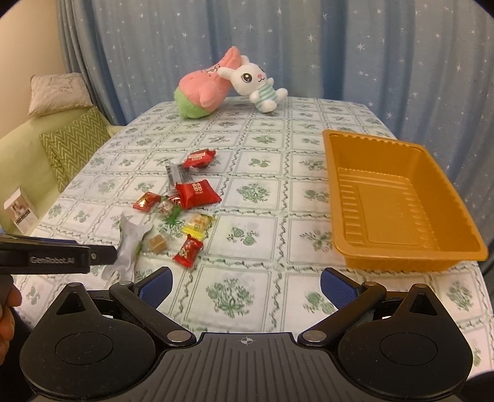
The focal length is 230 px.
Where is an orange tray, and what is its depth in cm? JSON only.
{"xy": [398, 214], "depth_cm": 30.9}
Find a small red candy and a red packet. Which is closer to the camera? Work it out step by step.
Small red candy: pixel (199, 159), depth ≈ 39.8 cm
Red packet: pixel (194, 194), depth ≈ 33.0 cm
Comparison: 33.0 < 39.8
Closer to the camera: red packet
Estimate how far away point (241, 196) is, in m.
0.360
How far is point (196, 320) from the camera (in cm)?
22.2
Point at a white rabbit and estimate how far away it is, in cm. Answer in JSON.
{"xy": [249, 80], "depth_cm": 54.4}
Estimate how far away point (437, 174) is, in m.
0.279
